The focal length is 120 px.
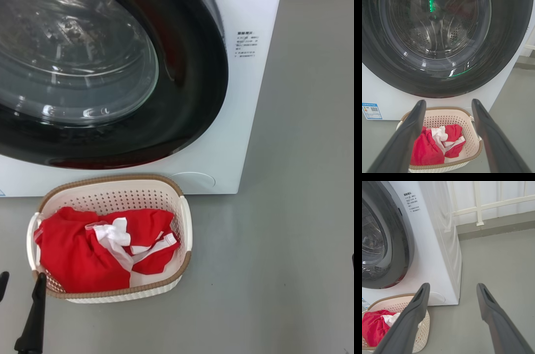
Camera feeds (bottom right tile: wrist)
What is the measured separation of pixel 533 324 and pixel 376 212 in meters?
0.619

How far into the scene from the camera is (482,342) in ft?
1.345

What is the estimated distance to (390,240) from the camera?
0.348m

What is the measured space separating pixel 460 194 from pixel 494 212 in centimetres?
38.4

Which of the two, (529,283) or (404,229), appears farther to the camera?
(529,283)

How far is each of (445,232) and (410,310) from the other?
1.422 ft

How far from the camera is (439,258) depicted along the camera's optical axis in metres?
0.402

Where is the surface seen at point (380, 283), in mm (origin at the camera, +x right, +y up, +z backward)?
(-269, -64, -463)

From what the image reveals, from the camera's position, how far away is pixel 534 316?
43.8cm

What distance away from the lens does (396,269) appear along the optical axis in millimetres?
408

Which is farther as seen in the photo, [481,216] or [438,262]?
[481,216]

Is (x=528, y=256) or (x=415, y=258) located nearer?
(x=415, y=258)

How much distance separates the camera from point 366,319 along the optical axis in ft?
1.533

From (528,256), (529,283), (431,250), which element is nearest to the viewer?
(431,250)

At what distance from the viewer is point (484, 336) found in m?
0.426

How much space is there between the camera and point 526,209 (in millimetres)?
1144

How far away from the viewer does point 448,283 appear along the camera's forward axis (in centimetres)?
46.9

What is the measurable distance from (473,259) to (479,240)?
323 mm

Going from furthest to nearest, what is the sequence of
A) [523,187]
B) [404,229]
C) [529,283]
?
[523,187]
[529,283]
[404,229]

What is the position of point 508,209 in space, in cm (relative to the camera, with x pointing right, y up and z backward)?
(57.9, 56.0, -117.4)

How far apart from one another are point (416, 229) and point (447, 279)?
209 millimetres

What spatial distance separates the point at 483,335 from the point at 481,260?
0.511 m

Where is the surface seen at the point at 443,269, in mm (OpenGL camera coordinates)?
(-19, -8, -428)
